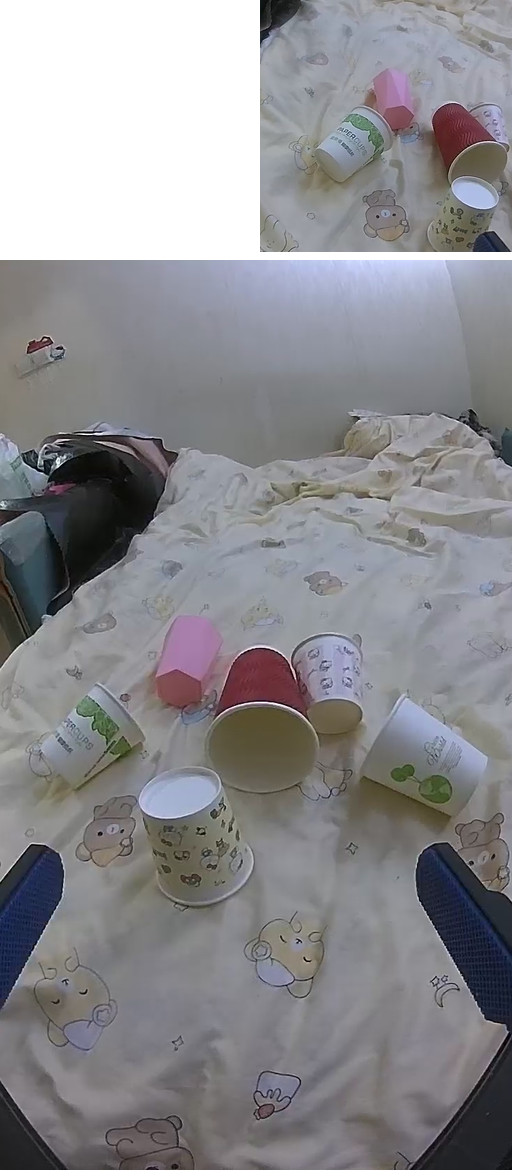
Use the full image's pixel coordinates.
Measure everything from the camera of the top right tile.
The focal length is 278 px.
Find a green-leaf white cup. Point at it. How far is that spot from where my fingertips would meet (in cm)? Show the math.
Where the fingertips would meet: at (354, 225), depth ≈ 13.1 cm
Green-leaf white cup: at (355, 148), depth ≈ 32.3 cm
Forward = object depth − fingertip depth = 32.3 − 13.1 = 19.2 cm
Right of the fingertips ≈ 0.0 cm
Down from the fingertips ≈ -4.0 cm
Total distance = √(forward² + right² + down²) = √(19.2² + 0.0² + (-4.0)²) = 19.6 cm
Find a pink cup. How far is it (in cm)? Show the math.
Location: (393, 97)
Opposite edges: (374, 103), (411, 98)
Size in the image = √((411 − 374)² + (103 − 98)²) = 37 px
True size ≈ 5.9 cm
Distance = focal length × true size ÷ size in the image = 278 × 5.9 ÷ 37 = 44.3 cm
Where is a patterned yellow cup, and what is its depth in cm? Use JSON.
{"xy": [464, 220], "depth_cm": 24.8}
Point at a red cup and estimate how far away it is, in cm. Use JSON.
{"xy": [469, 144], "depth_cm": 31.7}
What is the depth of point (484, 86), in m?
0.548
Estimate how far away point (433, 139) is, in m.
0.416
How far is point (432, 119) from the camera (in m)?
0.419
